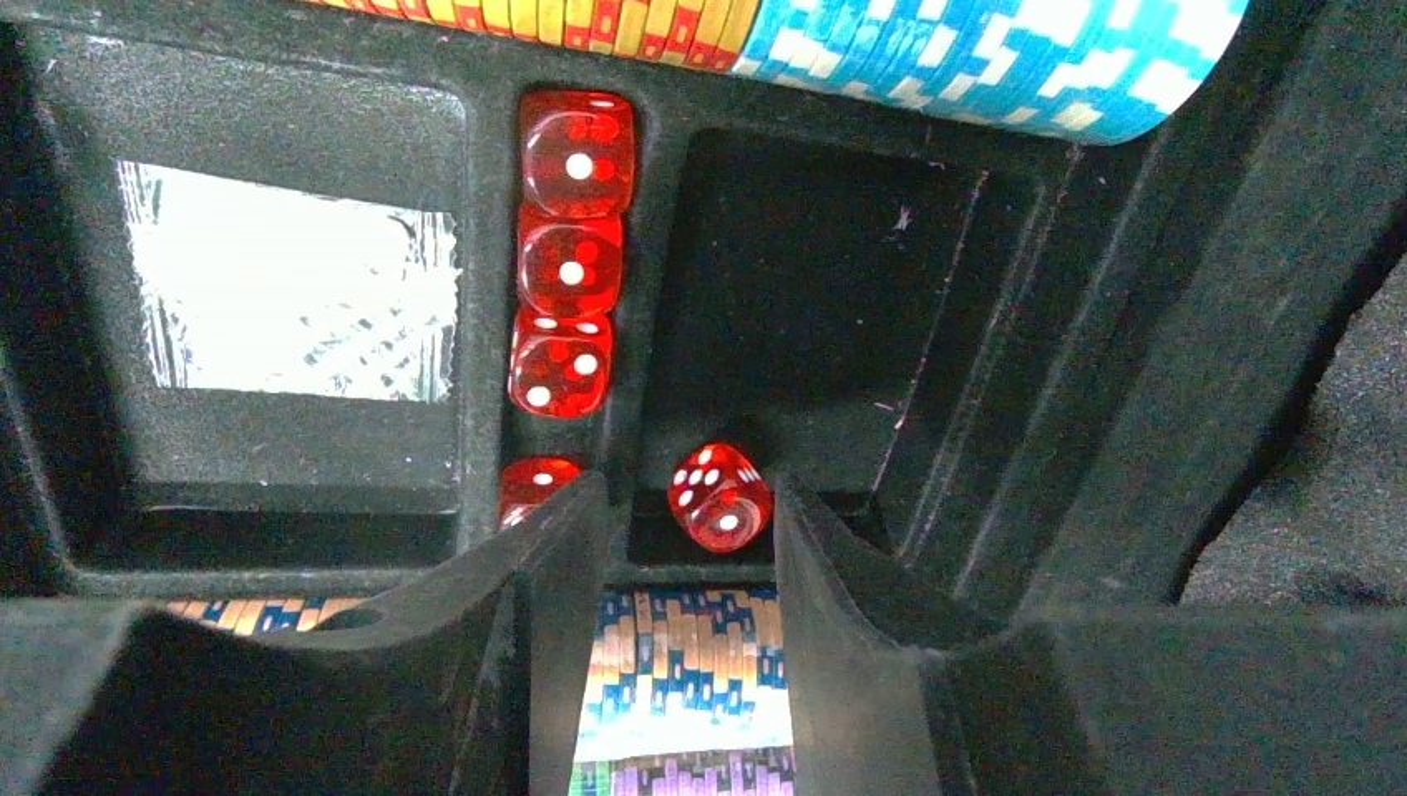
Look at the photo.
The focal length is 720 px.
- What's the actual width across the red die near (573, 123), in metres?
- 0.017 m.
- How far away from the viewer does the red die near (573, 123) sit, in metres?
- 0.111 m.
